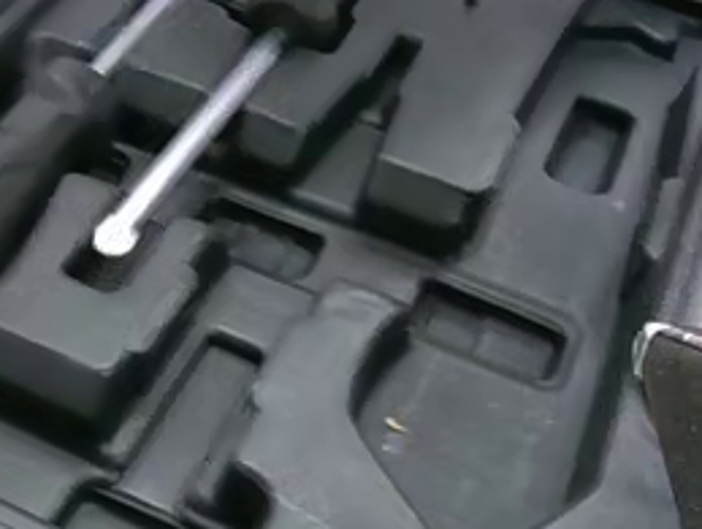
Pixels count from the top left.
### What's the depth to the spot at [445, 42]?
a: 23.9 cm b: 13.6 cm
a

### Along the viewing direction, how far away is the spot at [71, 397]?
a: 16.6 cm b: 9.7 cm
a

### distance from camera to the spot at [321, 429]?
a: 8.6 cm b: 31.8 cm c: 61.2 cm d: 16.5 cm
d

### Need depth of the spot at [193, 408] from the camera.
a: 36.8 cm b: 4.1 cm c: 8.6 cm d: 17.8 cm
d

